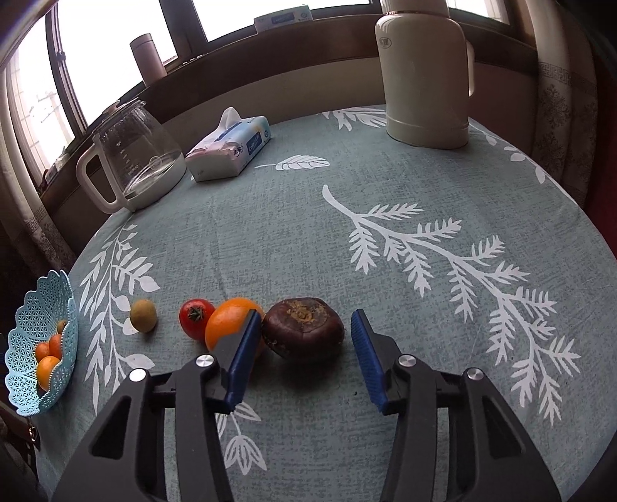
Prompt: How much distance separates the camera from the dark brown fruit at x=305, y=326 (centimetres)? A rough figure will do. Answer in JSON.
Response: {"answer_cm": 11}

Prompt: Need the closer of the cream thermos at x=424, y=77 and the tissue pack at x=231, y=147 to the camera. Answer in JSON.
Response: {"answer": "cream thermos"}

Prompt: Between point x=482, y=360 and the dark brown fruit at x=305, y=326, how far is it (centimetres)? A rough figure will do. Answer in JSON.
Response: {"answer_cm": 10}

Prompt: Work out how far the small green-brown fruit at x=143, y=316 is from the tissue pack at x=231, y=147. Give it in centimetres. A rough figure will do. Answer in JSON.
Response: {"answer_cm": 24}

